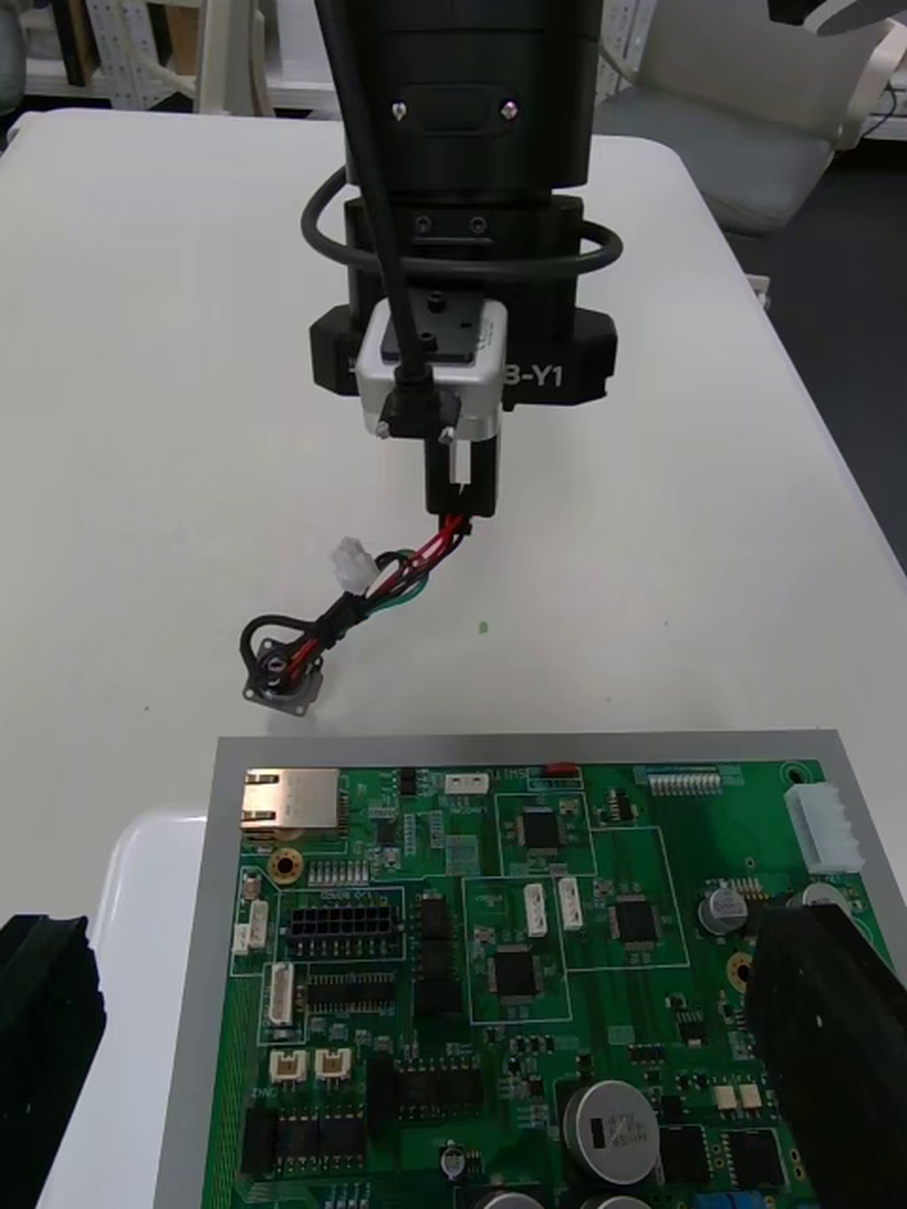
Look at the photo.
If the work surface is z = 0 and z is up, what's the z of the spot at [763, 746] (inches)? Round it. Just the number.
6
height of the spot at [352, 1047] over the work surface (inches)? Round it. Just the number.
6
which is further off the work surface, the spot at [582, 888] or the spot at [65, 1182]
spot at [582, 888]
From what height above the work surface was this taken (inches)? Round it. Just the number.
14
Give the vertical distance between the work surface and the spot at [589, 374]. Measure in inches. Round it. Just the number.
7
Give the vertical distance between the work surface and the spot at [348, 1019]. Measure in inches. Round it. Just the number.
6
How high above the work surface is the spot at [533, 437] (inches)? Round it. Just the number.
0
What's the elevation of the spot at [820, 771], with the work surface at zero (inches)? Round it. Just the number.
6
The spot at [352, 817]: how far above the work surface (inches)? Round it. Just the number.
6
